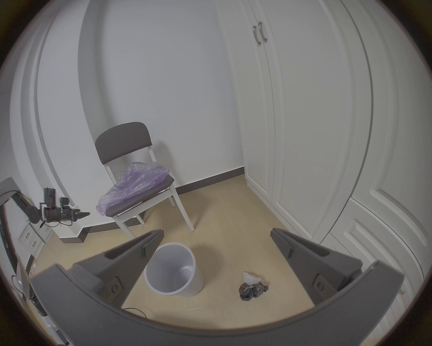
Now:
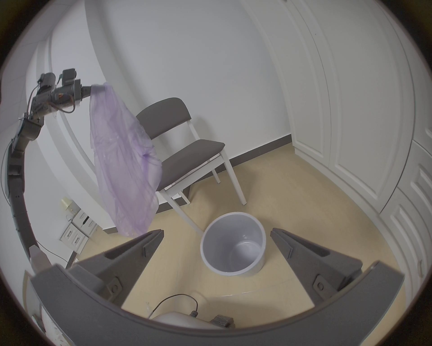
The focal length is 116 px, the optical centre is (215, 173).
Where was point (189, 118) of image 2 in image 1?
[150, 144]
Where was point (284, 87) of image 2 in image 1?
[242, 127]
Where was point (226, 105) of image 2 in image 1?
[188, 134]
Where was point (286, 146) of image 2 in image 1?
[239, 176]
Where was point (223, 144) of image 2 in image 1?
[172, 180]
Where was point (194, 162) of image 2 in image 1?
[144, 195]
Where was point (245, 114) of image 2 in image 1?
[205, 144]
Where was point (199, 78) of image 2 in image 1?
[167, 105]
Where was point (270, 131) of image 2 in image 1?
[227, 162]
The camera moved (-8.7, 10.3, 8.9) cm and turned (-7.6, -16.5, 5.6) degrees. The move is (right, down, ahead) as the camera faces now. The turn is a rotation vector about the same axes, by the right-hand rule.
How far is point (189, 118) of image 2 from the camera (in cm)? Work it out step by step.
Match in image 1: (150, 144)
Lens distortion: too large to triangulate
Estimated depth ≈ 76.1 cm
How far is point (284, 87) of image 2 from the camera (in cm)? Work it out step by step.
Match in image 1: (242, 127)
Lens distortion: too large to triangulate
Estimated depth ≈ 60.2 cm
